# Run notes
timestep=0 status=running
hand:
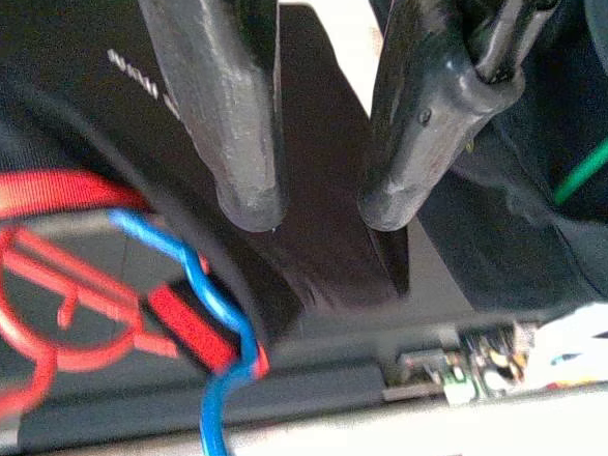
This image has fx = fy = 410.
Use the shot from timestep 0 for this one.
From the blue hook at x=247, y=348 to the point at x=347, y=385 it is 28.7 in.
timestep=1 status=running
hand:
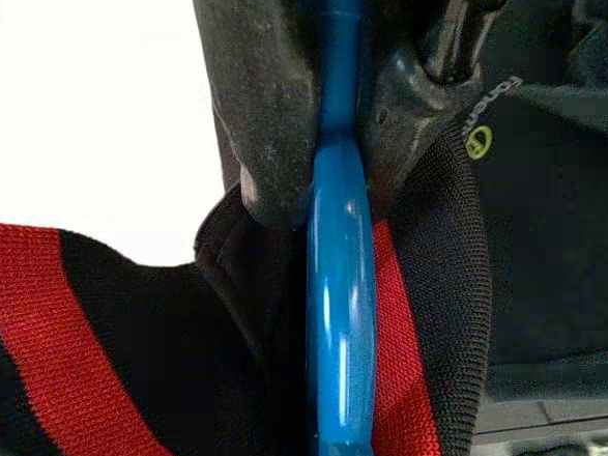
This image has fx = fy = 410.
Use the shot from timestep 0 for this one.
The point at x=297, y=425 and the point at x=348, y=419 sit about 0.8 in from each other.
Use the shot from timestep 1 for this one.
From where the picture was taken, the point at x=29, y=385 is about 2.6 in away.
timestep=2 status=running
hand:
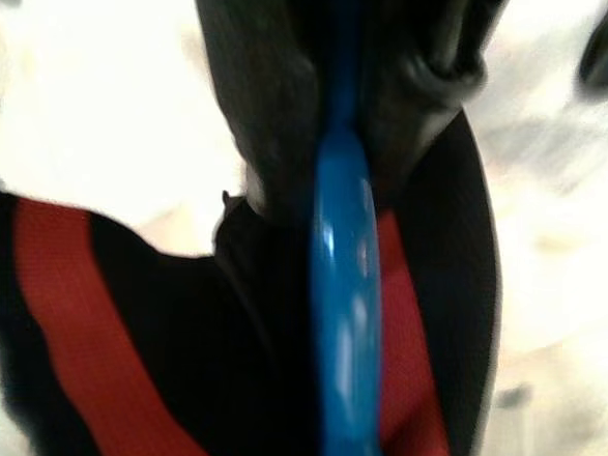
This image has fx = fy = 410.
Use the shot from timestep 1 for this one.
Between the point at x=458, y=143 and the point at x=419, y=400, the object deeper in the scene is the point at x=458, y=143.
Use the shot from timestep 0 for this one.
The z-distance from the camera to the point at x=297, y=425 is 6.3 in.
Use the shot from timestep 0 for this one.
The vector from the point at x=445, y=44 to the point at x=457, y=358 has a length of 36.2 in.
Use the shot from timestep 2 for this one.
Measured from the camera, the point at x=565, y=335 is 28.1 in away.
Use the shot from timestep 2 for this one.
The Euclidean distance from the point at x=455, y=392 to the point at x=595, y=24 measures 27.7 in.
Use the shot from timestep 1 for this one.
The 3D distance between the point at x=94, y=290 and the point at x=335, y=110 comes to 2.2 in.
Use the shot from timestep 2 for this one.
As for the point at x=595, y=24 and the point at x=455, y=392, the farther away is the point at x=595, y=24.
